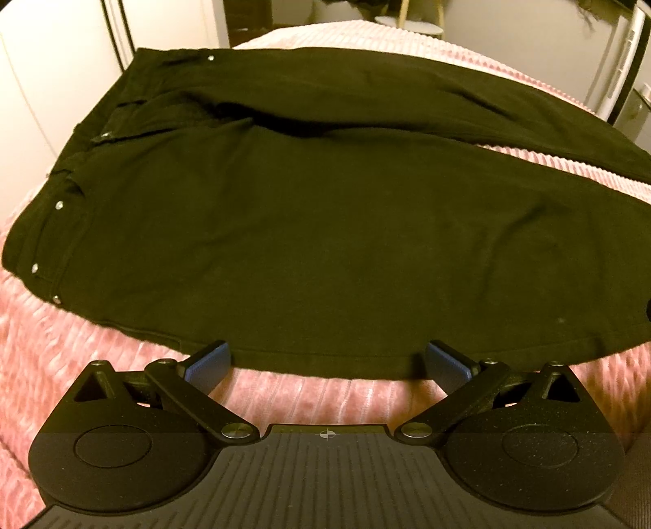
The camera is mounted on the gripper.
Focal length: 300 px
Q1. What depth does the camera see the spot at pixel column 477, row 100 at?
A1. ~0.318 m

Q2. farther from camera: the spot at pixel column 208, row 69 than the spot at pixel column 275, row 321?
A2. Yes

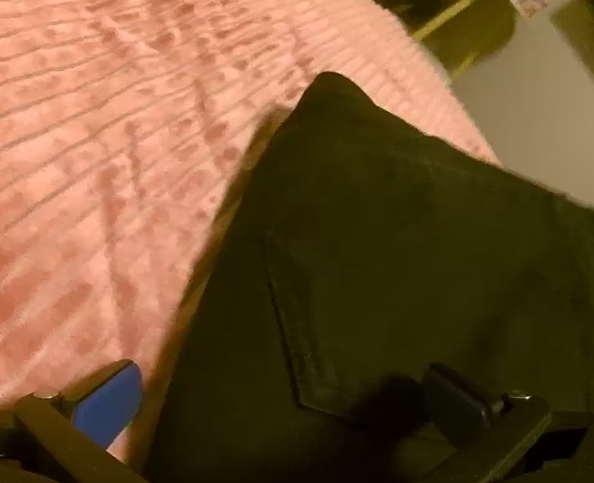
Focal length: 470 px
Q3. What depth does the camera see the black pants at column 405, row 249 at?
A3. ~0.216 m

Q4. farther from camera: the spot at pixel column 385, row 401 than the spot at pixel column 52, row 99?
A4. No

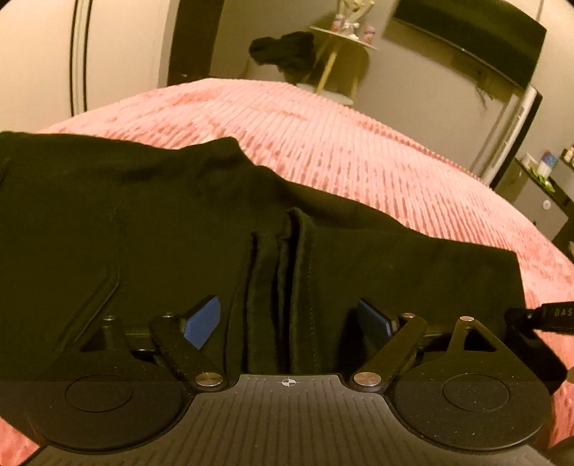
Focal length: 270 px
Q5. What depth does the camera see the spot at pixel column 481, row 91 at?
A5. ~1.320 m

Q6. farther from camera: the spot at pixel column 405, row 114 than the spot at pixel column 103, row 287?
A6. Yes

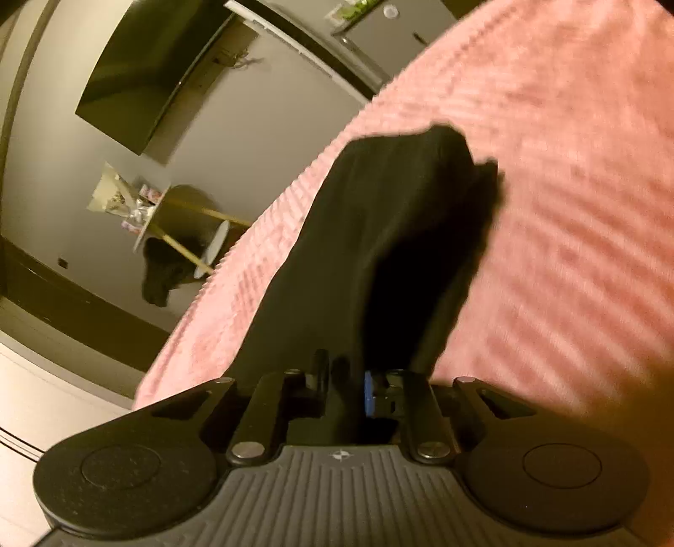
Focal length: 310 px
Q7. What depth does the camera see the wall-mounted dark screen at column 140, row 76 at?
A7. ~1.170 m

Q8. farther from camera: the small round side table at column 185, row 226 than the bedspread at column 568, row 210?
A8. Yes

